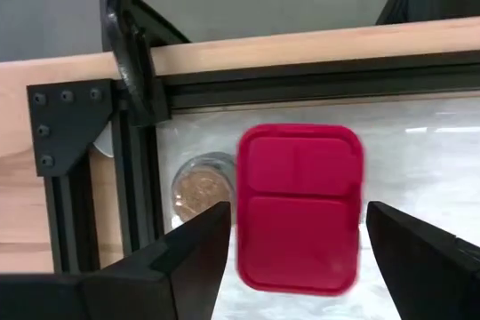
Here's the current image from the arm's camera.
Is the 0.06 m opening of the gripper too small for the red-topped blocky spice jar @ (300, 209)?
a) No
b) Yes
a)
To put the red-topped blocky spice jar @ (300, 209) where the round tan-lidded jar @ (203, 186) is, should it go right or left in the photo?
a) right
b) left
b)
